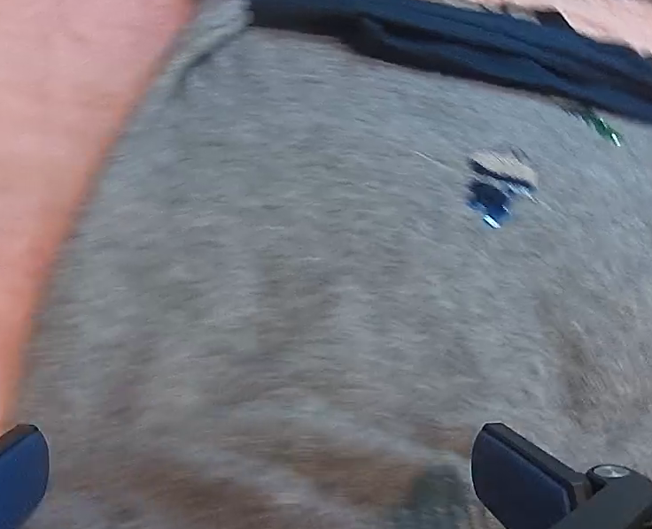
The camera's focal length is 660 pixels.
### Please report the distance between the lens and pixel (106, 497).
It's 143 millimeters away.

### Give the depth of pixel (263, 3) relative to the camera.
It's roughly 395 millimeters from the lens.

### 300 millimeters: is pixel (174, 405) farther than that from the camera? (yes/no)
No.

### Which is the closer of the two, pixel (176, 123) or the grey sweater seen at (360, 304)?
That would be the grey sweater seen at (360, 304).

### How far off is pixel (166, 348) from whoever took this picture?
183 millimeters, roughly.

